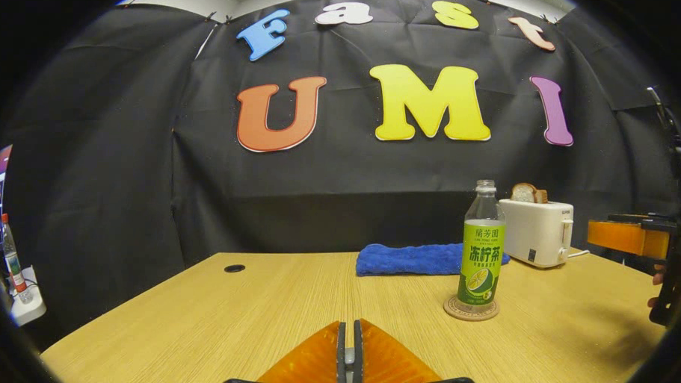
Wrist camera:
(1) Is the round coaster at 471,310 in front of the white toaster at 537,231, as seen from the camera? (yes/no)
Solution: yes
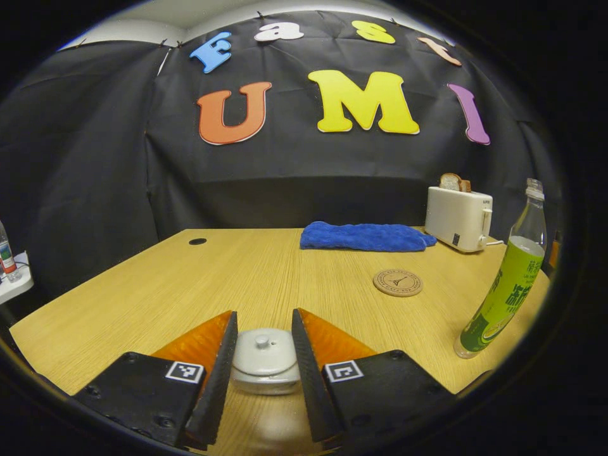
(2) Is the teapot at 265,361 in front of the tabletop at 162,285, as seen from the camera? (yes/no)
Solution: yes
